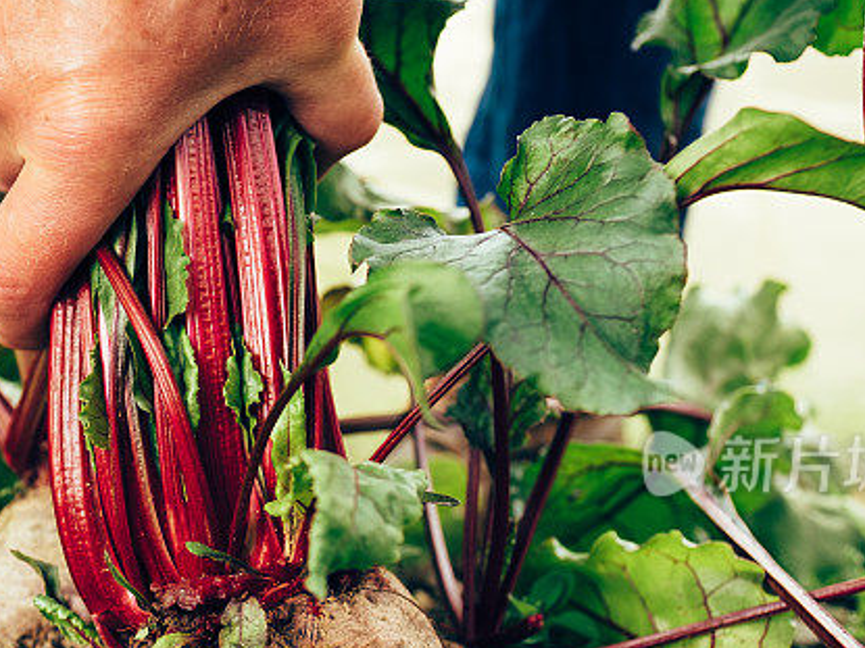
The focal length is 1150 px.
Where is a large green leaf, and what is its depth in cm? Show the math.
Position in the image: (565, 261)
Edges: (507, 169), (657, 399)
Size in pixels = sqrt((657 - 507)^2 + (399 - 169)^2) = 275 px
Actual size: about 6.9 cm
Distance = focal length * actual size / size in pixels = 1150 * 6.9 / 275 = 28.9 cm
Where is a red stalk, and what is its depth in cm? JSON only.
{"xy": [761, 611], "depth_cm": 34.2}
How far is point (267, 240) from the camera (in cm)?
31.8
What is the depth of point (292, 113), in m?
0.33
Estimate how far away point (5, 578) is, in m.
0.39
